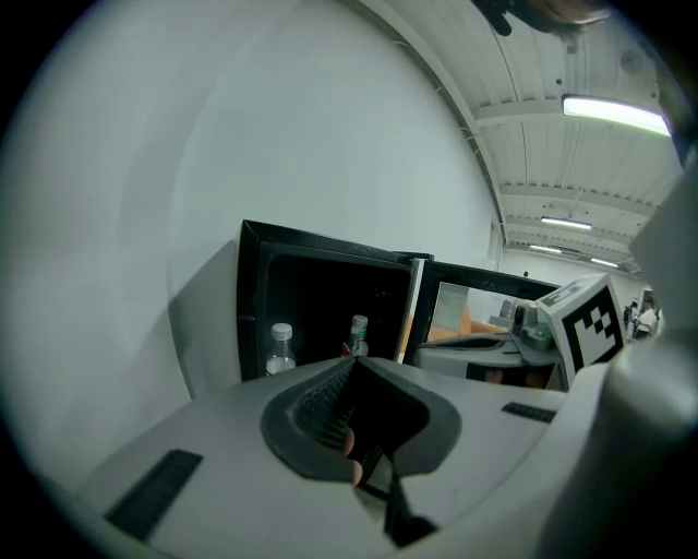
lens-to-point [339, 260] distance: 24.5 cm.
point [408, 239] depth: 93.7 cm.
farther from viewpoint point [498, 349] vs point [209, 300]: Point [209, 300].
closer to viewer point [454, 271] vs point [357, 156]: Point [454, 271].
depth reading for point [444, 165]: 109.7 cm.
